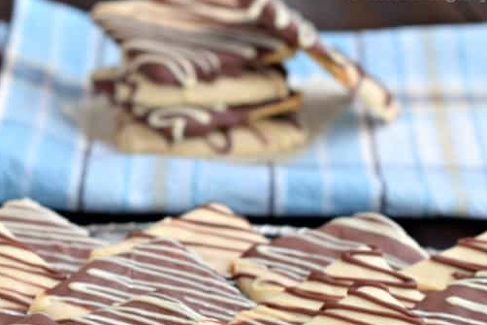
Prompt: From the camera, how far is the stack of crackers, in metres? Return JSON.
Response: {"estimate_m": 0.735}

